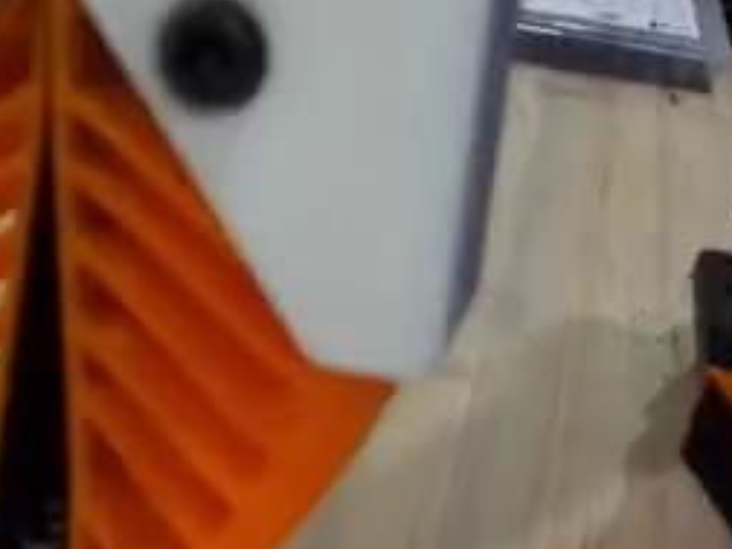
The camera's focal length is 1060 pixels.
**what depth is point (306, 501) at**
I'd say 0.127 m.

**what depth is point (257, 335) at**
I'd say 0.121 m.

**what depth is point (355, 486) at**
I'd say 0.408 m.

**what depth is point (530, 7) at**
I'd say 0.868 m.

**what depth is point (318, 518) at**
I'd say 0.390 m.

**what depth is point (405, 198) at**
I'd say 0.108 m.

